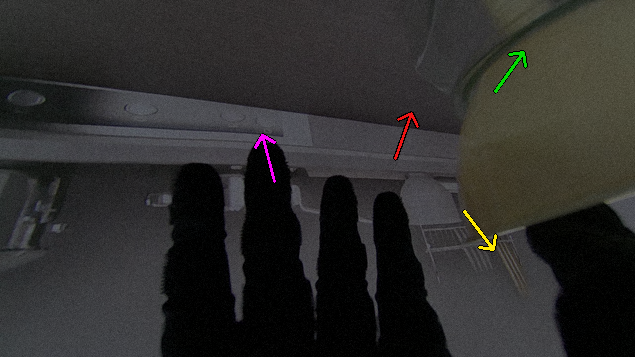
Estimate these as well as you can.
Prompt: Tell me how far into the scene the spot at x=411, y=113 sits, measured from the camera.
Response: about 43.1 centimeters

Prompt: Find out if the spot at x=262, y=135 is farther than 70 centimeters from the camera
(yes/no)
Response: no

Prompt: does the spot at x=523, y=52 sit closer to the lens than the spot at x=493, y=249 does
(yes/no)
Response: yes

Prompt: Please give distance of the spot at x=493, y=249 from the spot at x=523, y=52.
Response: about 44.8 centimeters

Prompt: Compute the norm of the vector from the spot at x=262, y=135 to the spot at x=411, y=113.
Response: about 23.6 centimeters

